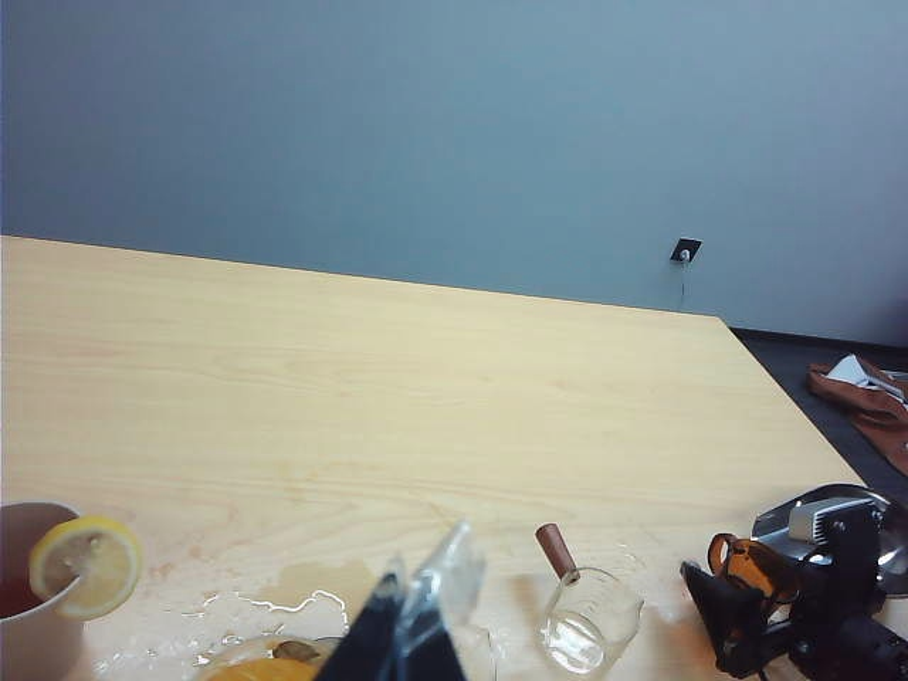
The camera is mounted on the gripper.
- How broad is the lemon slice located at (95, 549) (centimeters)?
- About 5.2 centimeters.
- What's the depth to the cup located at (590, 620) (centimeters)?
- About 50.3 centimeters.
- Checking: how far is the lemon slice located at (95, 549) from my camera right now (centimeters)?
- About 33.9 centimeters.
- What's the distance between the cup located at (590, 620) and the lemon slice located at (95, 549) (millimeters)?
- About 351 millimeters.
